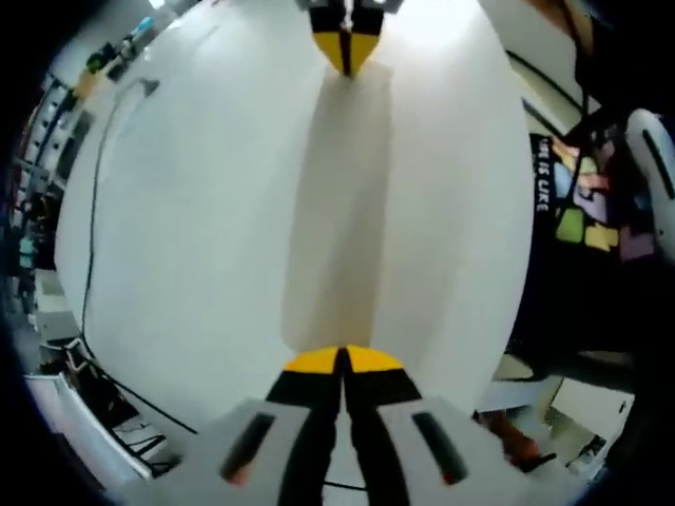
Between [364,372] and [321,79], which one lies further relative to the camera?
[321,79]

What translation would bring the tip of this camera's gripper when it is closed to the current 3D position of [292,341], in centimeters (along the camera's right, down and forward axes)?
(-3.7, 1.9, 3.0)

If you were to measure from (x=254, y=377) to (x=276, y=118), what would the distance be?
0.760ft

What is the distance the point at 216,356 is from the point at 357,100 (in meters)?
0.27

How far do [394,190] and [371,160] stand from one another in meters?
0.03

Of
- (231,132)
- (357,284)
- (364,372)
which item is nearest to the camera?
(364,372)

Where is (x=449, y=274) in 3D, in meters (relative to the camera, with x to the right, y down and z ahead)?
(0.078, 0.019, 0.152)

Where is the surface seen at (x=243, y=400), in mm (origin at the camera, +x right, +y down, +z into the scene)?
(-93, 137, 151)

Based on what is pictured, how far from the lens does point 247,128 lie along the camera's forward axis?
0.17 metres

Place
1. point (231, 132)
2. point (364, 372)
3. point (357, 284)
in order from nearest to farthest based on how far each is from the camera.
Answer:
point (364, 372), point (357, 284), point (231, 132)

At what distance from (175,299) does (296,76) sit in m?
0.26

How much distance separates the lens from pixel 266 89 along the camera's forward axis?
17.9cm

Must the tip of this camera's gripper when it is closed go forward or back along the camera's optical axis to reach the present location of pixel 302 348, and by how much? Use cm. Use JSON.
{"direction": "forward", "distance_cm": 2.9}

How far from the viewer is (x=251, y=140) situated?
0.565 feet

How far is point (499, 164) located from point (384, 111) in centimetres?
11.8

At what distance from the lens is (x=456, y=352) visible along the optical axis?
0.14 m

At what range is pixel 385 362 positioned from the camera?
0.09m

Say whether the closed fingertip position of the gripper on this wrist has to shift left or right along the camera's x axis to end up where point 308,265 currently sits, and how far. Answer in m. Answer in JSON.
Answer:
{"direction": "left", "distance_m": 0.024}

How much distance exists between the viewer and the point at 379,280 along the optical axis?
0.507 feet

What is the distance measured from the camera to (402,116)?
166mm

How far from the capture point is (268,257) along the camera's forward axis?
6.33 inches

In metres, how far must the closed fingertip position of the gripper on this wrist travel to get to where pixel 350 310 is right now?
0.03

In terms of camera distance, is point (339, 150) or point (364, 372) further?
point (339, 150)

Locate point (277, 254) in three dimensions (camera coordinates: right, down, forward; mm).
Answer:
(-50, 4, 161)

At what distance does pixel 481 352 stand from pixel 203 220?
0.873 feet

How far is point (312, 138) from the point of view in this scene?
168 millimetres
